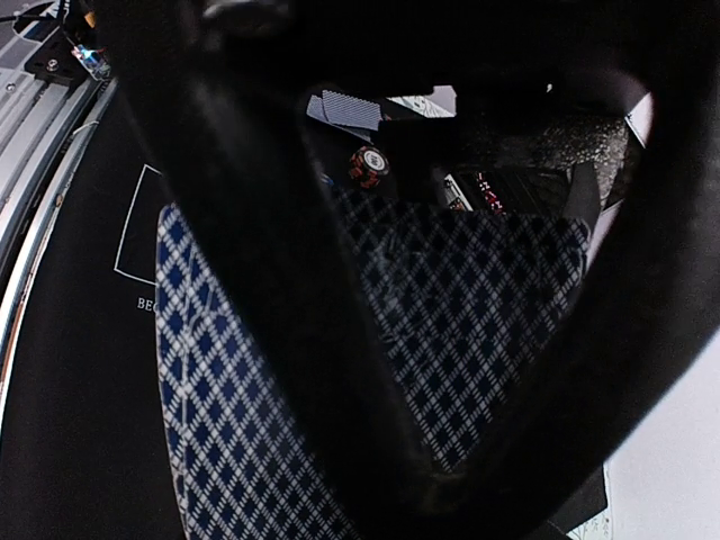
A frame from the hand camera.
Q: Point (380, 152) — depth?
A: 0.418 m
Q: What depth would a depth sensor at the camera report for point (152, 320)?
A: 0.234 m
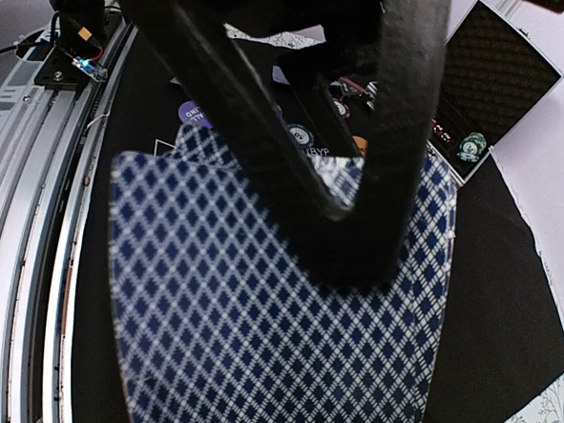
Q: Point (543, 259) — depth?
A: 0.472 m
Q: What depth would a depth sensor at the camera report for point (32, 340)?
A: 0.187 m
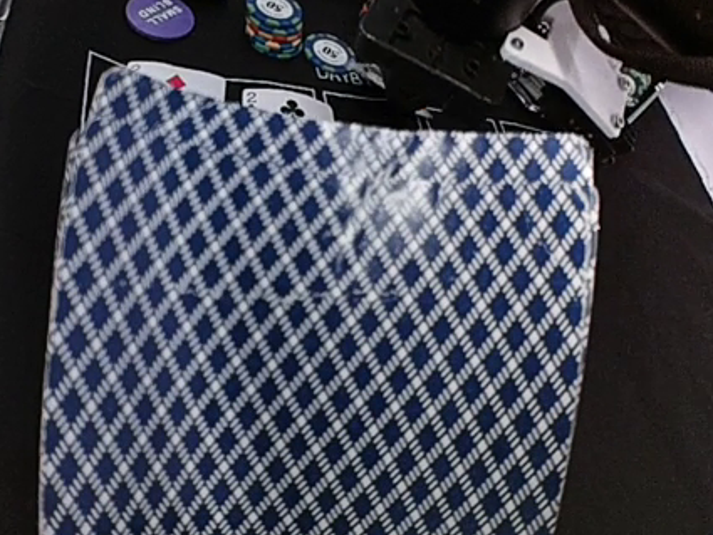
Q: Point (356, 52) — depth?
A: 0.220 m
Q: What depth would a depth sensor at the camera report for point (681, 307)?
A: 0.436 m
